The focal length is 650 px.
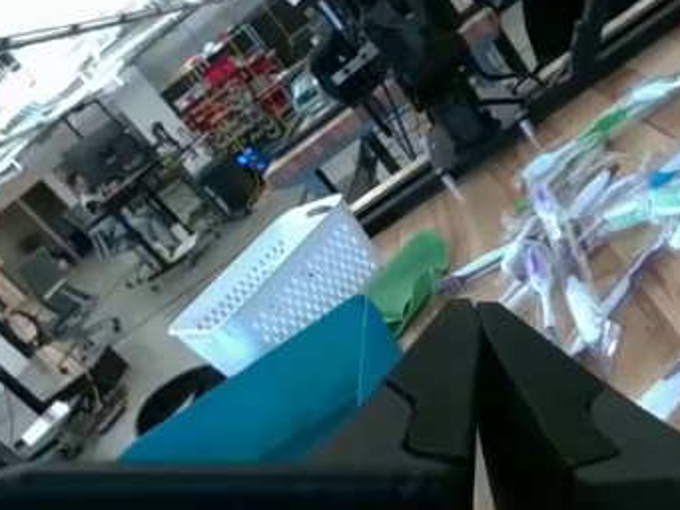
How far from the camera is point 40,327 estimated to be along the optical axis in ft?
16.497

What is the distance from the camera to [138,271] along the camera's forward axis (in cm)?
521.5

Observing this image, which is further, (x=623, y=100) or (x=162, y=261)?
(x=162, y=261)

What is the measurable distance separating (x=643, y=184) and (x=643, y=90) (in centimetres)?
19.0

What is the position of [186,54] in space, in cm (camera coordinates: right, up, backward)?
(-108.5, 144.1, -474.5)

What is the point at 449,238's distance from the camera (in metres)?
0.634

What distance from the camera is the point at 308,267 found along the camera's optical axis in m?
0.635

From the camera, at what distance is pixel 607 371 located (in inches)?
13.36

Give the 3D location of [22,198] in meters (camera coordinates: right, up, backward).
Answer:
(-2.290, 0.422, -5.012)

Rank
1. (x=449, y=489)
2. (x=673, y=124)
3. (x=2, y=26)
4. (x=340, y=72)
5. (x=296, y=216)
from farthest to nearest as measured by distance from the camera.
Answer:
(x=2, y=26)
(x=296, y=216)
(x=340, y=72)
(x=673, y=124)
(x=449, y=489)

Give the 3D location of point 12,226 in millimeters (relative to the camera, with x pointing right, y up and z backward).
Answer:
(-2361, 218, -5025)

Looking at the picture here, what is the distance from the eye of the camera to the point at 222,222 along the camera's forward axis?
5185 millimetres

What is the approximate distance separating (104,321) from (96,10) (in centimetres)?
222.2

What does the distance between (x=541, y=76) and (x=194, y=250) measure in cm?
466.8

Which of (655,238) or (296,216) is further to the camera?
(296,216)

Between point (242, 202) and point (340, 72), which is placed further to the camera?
point (242, 202)

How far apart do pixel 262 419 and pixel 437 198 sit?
0.345 metres

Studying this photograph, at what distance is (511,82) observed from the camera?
807 mm

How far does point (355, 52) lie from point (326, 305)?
0.243 metres

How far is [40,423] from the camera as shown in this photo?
446.1 cm

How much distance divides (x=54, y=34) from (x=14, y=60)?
34.4 centimetres

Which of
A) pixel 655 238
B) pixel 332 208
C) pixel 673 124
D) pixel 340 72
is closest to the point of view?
pixel 655 238

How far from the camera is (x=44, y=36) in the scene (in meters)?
4.635
